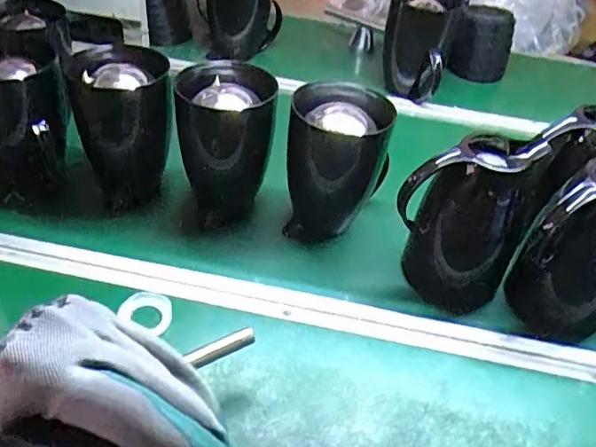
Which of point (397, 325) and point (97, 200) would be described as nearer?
point (397, 325)

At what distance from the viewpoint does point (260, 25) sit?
3.763 ft

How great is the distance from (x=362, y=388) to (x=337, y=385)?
0.089 ft

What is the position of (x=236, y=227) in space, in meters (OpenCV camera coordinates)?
(-0.091, 0.006, 0.825)

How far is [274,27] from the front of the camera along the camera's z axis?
1.185 metres

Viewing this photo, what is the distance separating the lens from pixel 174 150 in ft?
2.492

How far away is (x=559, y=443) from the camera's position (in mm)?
582

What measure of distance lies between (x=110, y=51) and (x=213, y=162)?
0.654 feet

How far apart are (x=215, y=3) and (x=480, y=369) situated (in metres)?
0.754

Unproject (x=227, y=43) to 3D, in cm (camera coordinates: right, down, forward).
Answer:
(-14.4, -36.6, 114.4)

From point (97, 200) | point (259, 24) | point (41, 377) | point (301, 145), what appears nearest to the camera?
point (41, 377)

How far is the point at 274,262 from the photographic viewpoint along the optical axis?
83.0 cm

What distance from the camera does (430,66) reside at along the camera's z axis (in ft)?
3.482

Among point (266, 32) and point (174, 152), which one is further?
point (266, 32)

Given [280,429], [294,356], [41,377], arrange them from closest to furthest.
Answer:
1. [41,377]
2. [280,429]
3. [294,356]

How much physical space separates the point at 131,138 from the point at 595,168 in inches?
24.84

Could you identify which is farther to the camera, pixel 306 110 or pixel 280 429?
pixel 306 110

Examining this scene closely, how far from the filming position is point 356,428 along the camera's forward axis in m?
0.573

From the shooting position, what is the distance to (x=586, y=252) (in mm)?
639

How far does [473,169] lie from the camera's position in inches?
24.79

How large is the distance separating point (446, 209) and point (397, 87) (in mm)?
475

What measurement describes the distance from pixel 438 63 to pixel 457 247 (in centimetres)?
48.4

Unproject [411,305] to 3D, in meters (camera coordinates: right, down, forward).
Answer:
(0.150, 0.108, 0.741)
